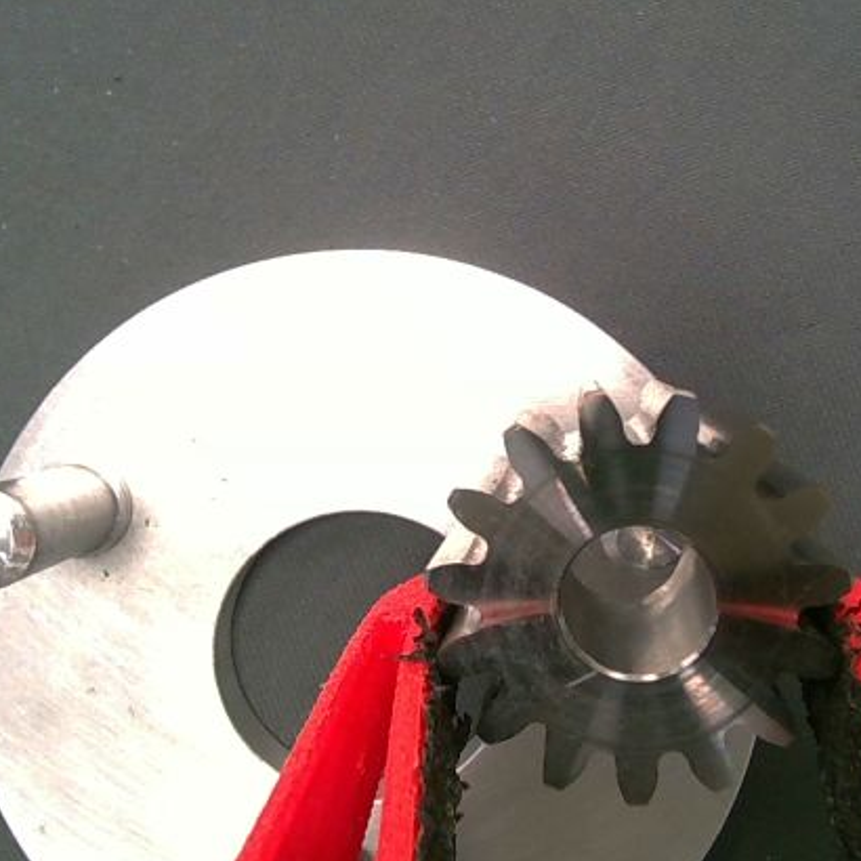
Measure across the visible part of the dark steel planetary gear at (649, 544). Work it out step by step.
Real span ≈ 3.6 cm
Opposite edges: (602, 751), (684, 394)
Span in pixels = sqrt((684 - 602)^2 + (751 - 394)^2) = 366 px
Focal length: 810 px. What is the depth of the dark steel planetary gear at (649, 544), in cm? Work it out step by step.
Depth = focal length * real span / span in pixels = 810 * 3.6 / 366 = 8.0 cm
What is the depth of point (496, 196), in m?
0.136
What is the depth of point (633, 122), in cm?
13.6
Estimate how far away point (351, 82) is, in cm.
13.5
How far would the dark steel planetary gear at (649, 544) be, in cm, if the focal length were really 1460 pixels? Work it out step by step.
Depth = focal length * real span / span in pixels = 1460 * 3.6 / 366 = 14.4 cm
